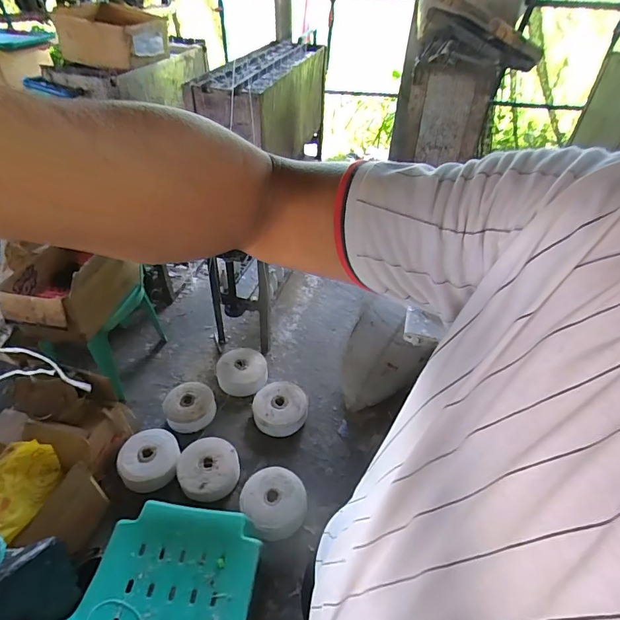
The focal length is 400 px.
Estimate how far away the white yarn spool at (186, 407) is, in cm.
161.1
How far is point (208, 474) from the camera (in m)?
1.413
